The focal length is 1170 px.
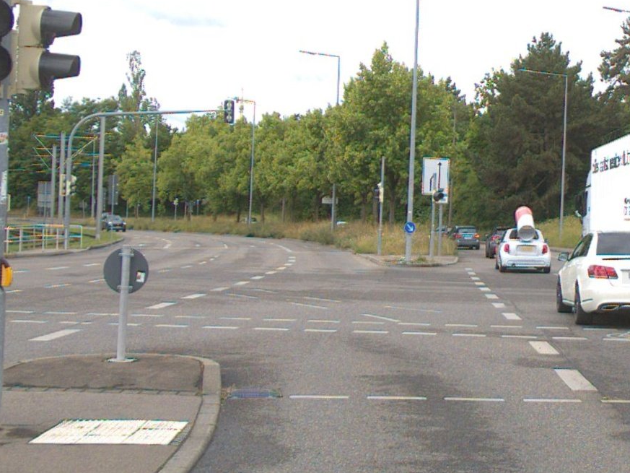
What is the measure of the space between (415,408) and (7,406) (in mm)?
3160

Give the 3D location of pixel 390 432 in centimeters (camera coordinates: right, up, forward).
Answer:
(55, -136, 850)

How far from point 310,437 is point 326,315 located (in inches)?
439

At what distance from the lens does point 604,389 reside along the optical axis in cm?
1076

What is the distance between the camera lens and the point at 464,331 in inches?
644

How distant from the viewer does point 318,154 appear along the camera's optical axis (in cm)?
7738

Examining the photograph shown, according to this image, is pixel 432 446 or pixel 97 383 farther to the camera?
pixel 97 383

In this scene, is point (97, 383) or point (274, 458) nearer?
point (274, 458)

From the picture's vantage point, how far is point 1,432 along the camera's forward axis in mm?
8343

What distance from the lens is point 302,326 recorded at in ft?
56.5

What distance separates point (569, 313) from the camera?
66.9 feet

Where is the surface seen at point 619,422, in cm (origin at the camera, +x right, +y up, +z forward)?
(235, -137, 884)

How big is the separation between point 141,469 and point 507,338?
907 centimetres

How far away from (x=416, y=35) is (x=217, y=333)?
93.4 feet

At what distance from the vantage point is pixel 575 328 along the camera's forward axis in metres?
17.2

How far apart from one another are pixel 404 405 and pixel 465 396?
85 centimetres

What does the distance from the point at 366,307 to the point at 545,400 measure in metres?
11.4

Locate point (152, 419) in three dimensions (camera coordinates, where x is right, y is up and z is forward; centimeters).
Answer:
(-118, -129, 884)

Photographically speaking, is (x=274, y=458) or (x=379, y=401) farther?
(x=379, y=401)

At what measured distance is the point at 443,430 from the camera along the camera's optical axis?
28.5 ft

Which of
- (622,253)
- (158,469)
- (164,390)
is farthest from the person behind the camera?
(622,253)

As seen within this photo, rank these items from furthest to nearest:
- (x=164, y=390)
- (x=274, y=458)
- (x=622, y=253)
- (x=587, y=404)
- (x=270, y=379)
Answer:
(x=622, y=253)
(x=270, y=379)
(x=164, y=390)
(x=587, y=404)
(x=274, y=458)

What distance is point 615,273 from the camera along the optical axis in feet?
54.7
